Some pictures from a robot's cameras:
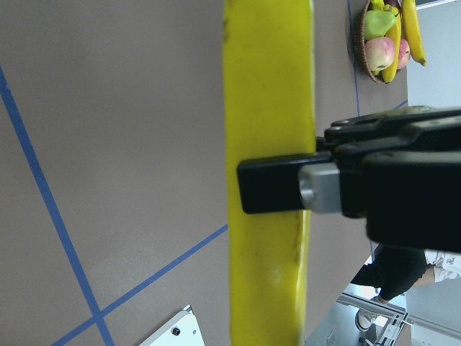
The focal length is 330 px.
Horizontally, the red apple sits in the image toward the right.
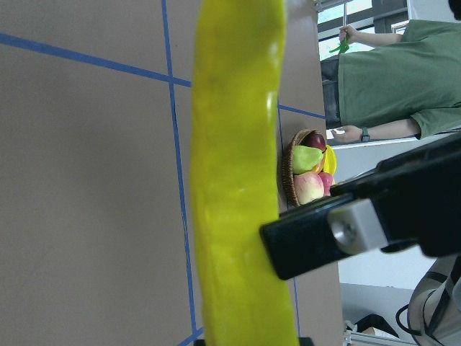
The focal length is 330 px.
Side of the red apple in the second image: right.
